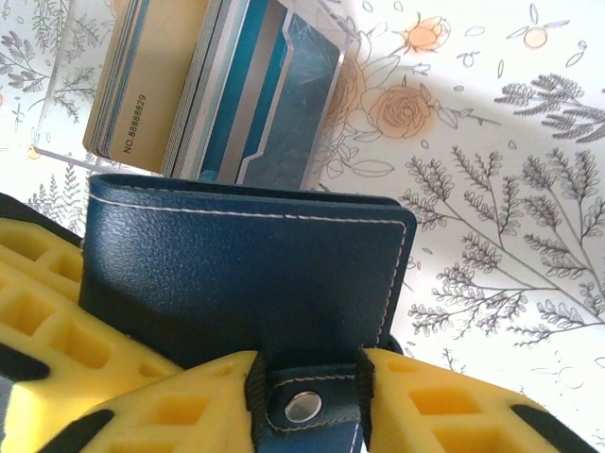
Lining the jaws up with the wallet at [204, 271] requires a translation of 23 millimeters to the left and 29 millimeters up.
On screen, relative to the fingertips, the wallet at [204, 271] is higher.
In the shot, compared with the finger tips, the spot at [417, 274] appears higher.
